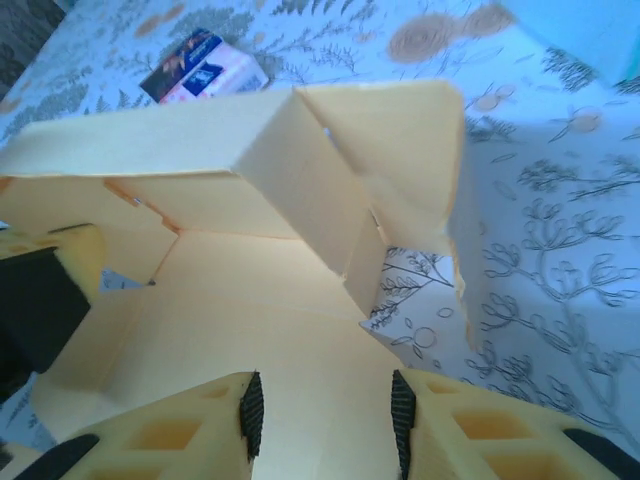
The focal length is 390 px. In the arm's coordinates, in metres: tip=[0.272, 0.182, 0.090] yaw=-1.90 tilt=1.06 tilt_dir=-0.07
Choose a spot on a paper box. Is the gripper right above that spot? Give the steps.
Paper box: at (240, 300)
Where the gripper would land: (407, 424)
Offset right in the picture ≈ -0.083 m
Offset up in the picture ≈ 0.068 m
Picture right, in the arm's axes = (cos(yaw), sin(yaw)) = (cos(-1.90), sin(-1.90)) = (-0.323, -0.946)
Picture up, in the arm's axes = (-sin(yaw), cos(yaw)) = (0.946, -0.323)
Move = offset right * picture right + offset up * picture up = -0.083 * (-0.323, -0.946) + 0.068 * (0.946, -0.323) = (0.091, 0.057) m
Goal = tip + move = (0.272, 0.182) + (0.091, 0.057) = (0.363, 0.239) m
Length of the move = sqrt(0.091^2 + 0.057^2) = 0.107 m
Lined up (within 0.02 m)? 0.107 >= 0.02, so no
